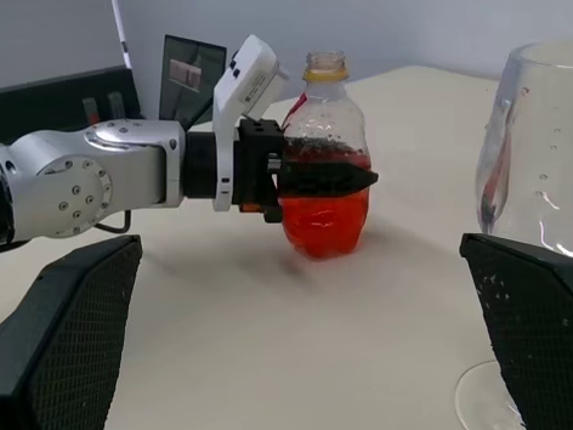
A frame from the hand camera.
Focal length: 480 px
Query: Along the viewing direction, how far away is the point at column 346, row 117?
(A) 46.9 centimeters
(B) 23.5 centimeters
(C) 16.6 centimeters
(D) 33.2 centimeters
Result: D
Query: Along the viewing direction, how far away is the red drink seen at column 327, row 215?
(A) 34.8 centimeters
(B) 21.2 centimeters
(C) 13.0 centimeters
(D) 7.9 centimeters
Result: A
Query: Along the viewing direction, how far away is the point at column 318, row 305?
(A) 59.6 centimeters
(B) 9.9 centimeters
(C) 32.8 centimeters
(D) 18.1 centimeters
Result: C
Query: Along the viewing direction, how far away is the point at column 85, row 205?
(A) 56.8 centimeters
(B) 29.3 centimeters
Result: B
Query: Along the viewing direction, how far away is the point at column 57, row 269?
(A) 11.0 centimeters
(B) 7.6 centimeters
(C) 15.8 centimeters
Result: B
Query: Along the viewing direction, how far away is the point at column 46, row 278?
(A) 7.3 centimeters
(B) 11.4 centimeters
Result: A
